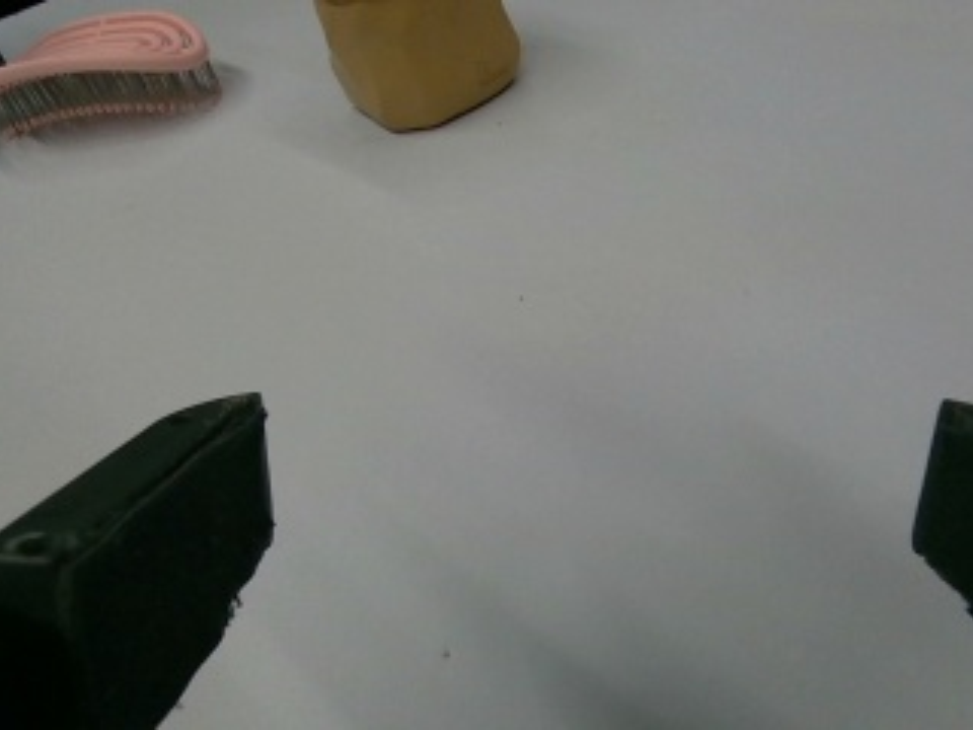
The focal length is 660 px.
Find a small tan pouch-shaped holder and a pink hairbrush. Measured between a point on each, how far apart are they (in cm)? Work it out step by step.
Small tan pouch-shaped holder: pixel (424, 53), depth ≈ 26.8 cm
Pink hairbrush: pixel (117, 65), depth ≈ 33.5 cm
Offset across the image ≈ 17.0 cm
Depth offset = 33.5 − 26.8 = 6.7 cm
Distance = √(offset across the image² + depth offset²) = √(17.0² + 6.7²) = 18.3 cm
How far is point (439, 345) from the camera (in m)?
0.207
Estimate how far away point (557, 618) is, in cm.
14.6
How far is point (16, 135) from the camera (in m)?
0.363
